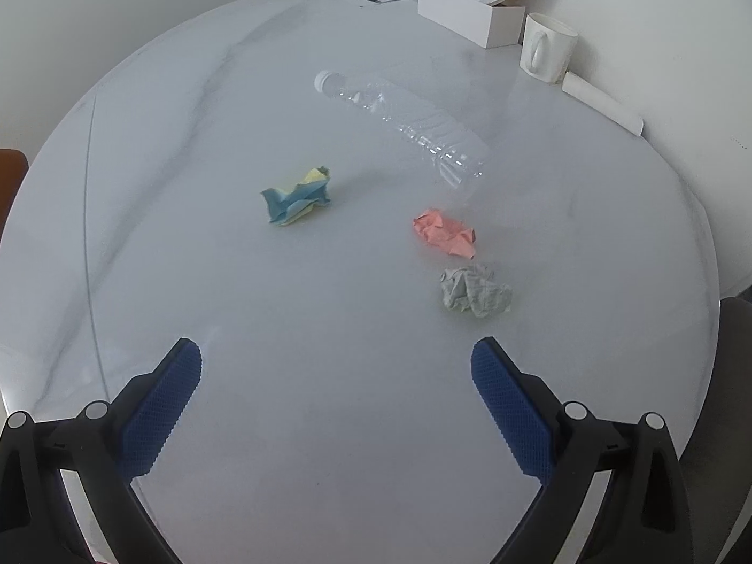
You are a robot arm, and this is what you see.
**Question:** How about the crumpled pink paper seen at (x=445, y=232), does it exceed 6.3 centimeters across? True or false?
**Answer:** false

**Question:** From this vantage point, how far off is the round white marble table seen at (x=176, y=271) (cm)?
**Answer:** 28.7 centimeters

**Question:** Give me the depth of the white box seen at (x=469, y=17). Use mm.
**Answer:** 442 millimeters

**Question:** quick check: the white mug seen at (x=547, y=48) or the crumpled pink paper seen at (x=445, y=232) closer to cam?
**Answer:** the crumpled pink paper

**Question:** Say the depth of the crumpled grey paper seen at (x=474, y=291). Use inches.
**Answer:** 8.8 inches

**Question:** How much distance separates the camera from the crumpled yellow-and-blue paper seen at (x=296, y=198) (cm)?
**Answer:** 28.5 centimeters

